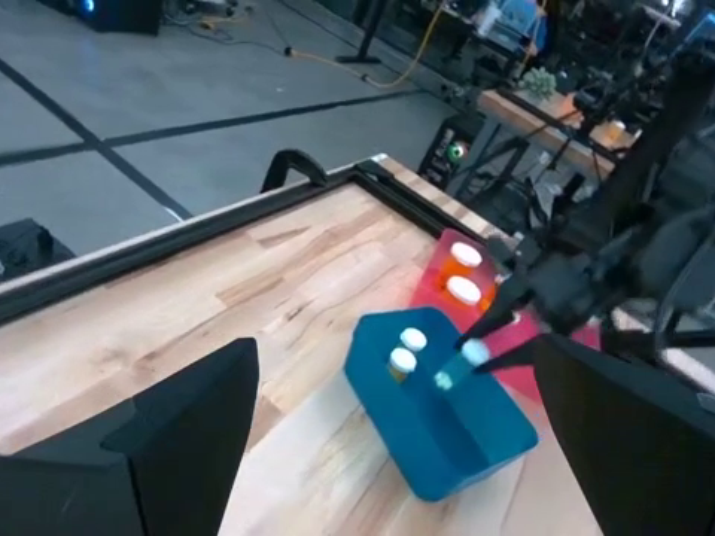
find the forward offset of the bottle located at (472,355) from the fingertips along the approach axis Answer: Approximately 32.4 cm
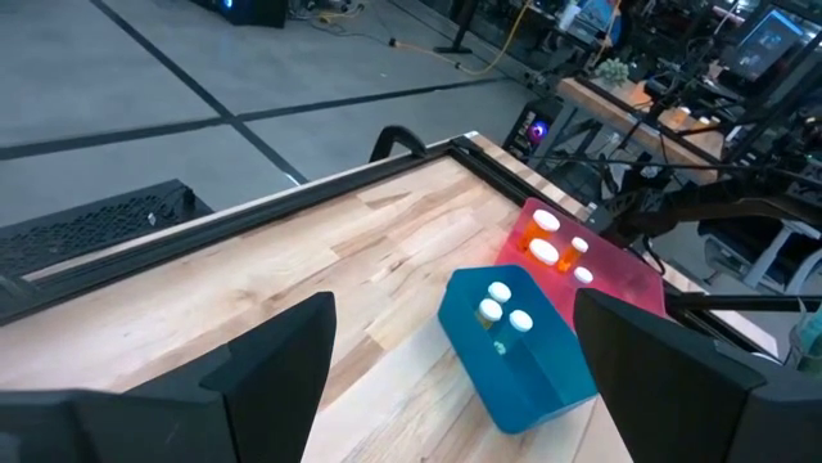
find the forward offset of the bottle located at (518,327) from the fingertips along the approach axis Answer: Approximately 32.3 cm
